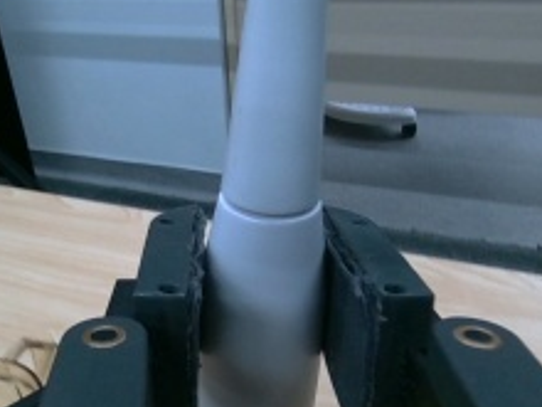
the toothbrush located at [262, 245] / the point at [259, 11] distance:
0.035 metres.
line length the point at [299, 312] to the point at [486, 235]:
1.469 metres.
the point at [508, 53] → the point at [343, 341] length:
1.334 metres.
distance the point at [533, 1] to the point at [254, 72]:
1.306 metres.
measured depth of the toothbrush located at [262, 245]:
0.086 metres.
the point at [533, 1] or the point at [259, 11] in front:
The point at [259, 11].
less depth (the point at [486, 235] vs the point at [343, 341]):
The point at [343, 341].
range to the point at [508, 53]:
1.265 metres.
